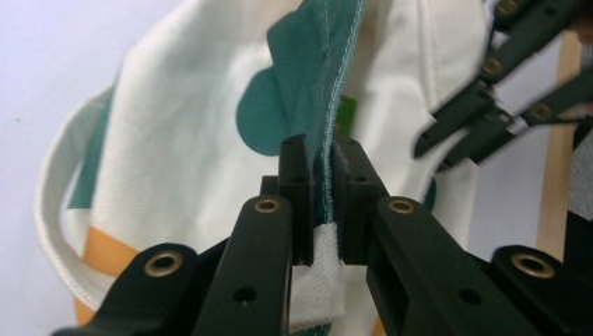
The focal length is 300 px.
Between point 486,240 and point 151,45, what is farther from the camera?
point 486,240

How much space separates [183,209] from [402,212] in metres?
0.118

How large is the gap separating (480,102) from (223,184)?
0.146 meters

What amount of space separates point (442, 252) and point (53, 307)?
0.215 metres

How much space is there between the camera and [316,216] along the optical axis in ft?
0.318

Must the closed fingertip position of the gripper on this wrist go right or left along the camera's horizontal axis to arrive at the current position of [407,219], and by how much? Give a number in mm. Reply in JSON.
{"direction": "right", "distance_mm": 21}

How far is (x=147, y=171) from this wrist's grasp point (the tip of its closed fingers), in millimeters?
85

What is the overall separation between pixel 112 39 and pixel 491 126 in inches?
11.62

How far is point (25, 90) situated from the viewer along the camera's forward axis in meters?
0.236

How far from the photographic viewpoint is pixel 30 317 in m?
0.173

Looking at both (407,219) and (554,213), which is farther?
(554,213)

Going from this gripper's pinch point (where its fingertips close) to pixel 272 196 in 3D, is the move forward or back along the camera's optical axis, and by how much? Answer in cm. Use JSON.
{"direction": "back", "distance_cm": 2.7}

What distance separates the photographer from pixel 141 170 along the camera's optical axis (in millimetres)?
142

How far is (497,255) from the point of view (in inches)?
2.47

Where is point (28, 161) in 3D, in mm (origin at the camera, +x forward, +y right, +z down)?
(212, -188, -5)

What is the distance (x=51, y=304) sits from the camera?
17.6 centimetres

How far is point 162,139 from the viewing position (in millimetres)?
161

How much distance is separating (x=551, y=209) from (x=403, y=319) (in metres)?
0.238

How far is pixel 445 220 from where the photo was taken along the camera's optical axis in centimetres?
18.8

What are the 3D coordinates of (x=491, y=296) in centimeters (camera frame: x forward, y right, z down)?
(5.0, 3.3, 2.1)

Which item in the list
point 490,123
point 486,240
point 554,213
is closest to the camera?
point 490,123

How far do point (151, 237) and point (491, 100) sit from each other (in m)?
0.181

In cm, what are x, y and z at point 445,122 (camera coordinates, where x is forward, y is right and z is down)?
(16.9, 8.3, -2.6)

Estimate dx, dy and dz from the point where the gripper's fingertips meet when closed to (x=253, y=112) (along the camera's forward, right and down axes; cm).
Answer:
(9.3, -3.3, -3.2)

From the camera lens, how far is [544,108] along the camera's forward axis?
13.9 cm

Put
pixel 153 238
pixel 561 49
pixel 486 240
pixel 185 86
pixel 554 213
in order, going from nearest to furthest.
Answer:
1. pixel 153 238
2. pixel 185 86
3. pixel 486 240
4. pixel 554 213
5. pixel 561 49
